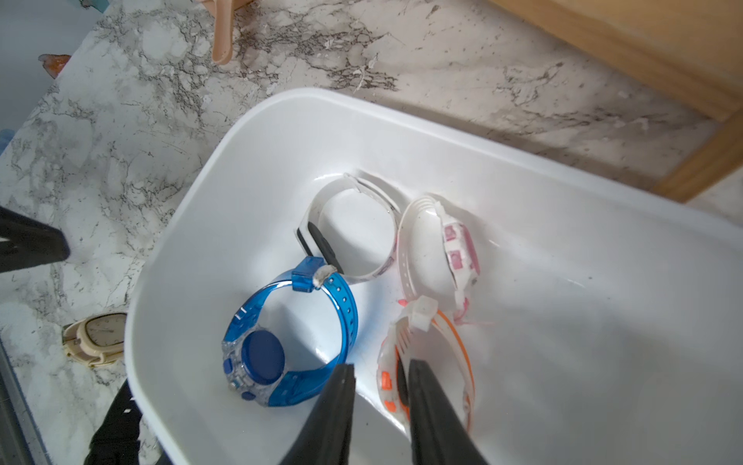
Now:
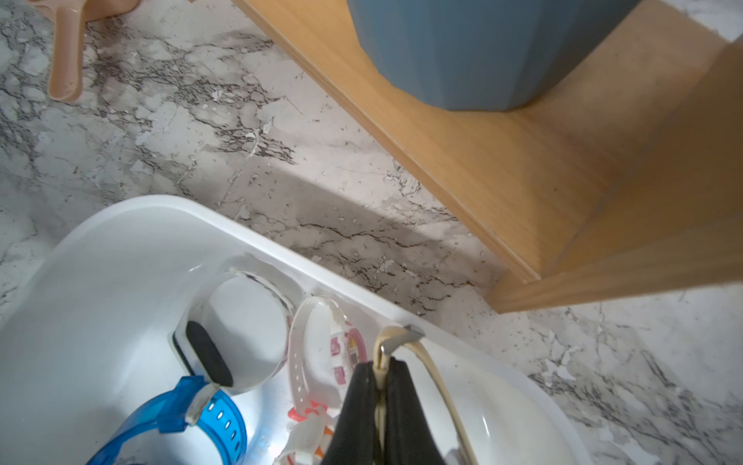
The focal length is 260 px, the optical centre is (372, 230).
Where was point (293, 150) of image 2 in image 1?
[396, 78]
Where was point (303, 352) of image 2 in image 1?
[410, 255]
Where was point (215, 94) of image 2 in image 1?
[327, 43]
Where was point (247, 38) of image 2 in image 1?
out of view
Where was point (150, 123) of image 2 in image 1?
[277, 76]
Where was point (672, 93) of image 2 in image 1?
out of view
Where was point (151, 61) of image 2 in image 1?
[277, 28]
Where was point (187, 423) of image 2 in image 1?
[314, 286]
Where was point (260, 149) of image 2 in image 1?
[366, 82]
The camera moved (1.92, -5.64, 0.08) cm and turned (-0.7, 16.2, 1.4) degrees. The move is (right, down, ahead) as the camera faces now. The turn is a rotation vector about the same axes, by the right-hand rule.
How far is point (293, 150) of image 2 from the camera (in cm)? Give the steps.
In image 1: (396, 78)
Lens distortion: small, but non-square pixels can throw off triangulation
Depth by eye ≈ 19.9 cm
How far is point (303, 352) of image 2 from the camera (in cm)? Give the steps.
In image 1: (410, 255)
Lens distortion: small, but non-square pixels can throw off triangulation
Depth by eye ≈ 15.5 cm
